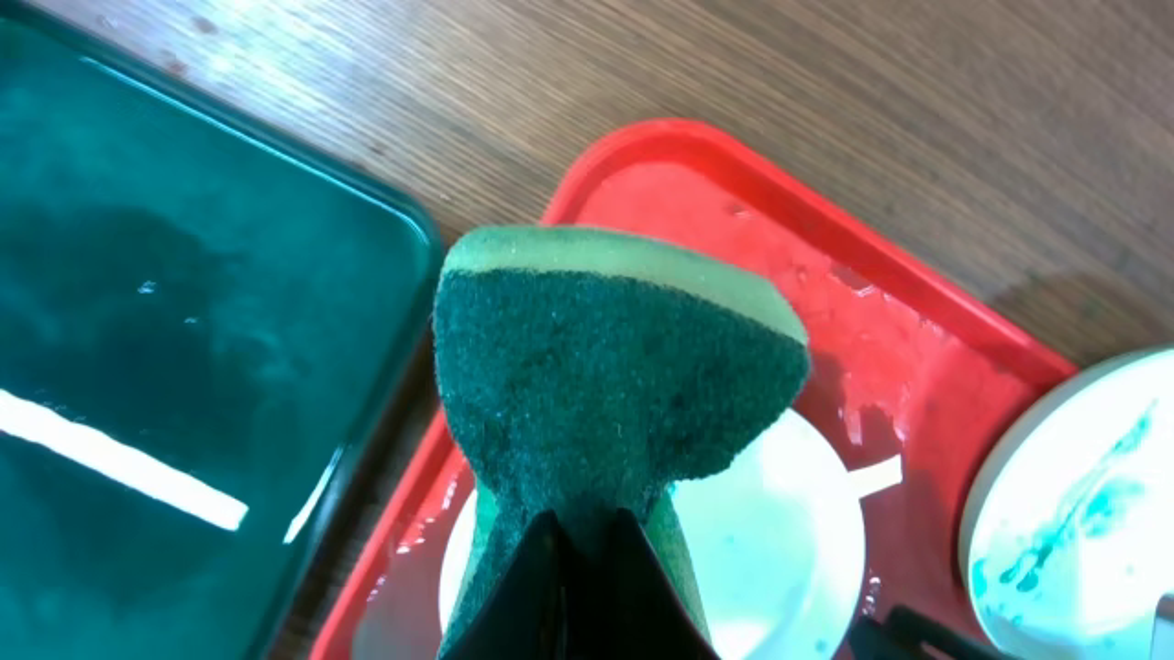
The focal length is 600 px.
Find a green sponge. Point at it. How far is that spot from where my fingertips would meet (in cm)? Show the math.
Where the fingertips would meet: at (582, 542), depth ~ 9.5 cm
Green sponge: at (620, 349), depth ~ 9.2 cm
Ahead = object depth - fingertip depth = 9.2 - 9.5 = -0.3 cm
Right of the fingertips ~ 0.6 cm
Down from the fingertips ~ -3.1 cm
Straight-line distance = sqrt(ahead**2 + right**2 + down**2) = sqrt((-0.3)**2 + 0.6**2 + (-3.1)**2) = 3.2 cm
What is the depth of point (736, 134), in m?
0.246
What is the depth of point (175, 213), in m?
0.214
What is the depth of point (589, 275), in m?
0.088
